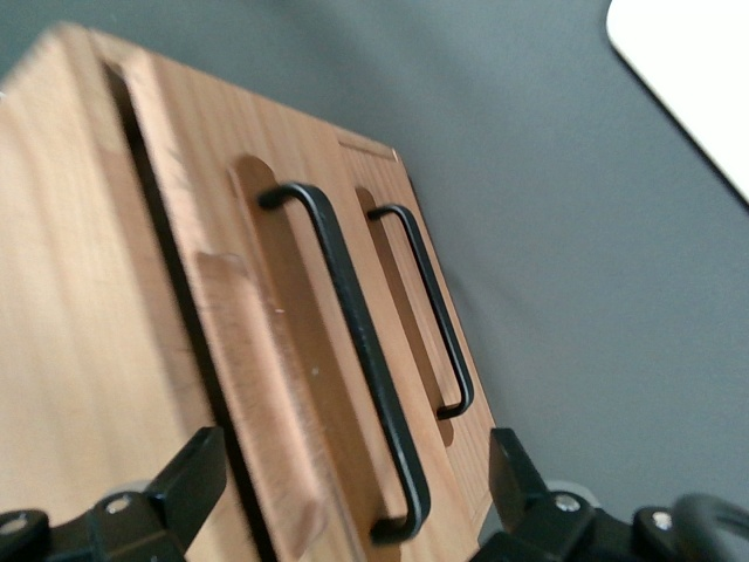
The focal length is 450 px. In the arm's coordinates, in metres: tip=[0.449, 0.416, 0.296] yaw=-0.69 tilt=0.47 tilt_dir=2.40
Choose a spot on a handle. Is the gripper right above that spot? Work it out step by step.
Handle: at (389, 532)
Going straight down, the gripper lands at: (518, 302)
Offset right in the image ≈ -0.005 m
Offset up in the image ≈ -0.060 m
Image right, in the arm's axes = (cos(yaw), sin(yaw)) = (cos(-0.69), sin(-0.69)) = (0.771, -0.637)
Image up, in the arm's axes = (-sin(yaw), cos(yaw)) = (0.637, 0.771)
Move = offset right * image right + offset up * image up = -0.005 * (0.771, -0.637) + (-0.060) * (0.637, 0.771) = (-0.042, -0.043) m
Goal = tip + move = (0.449, 0.416) + (-0.042, -0.043) = (0.407, 0.373) m
Distance to move = sqrt((-0.042)^2 + (-0.043)^2) = 0.060 m
Lined up (within 0.02 m)? 0.060 >= 0.02, so no
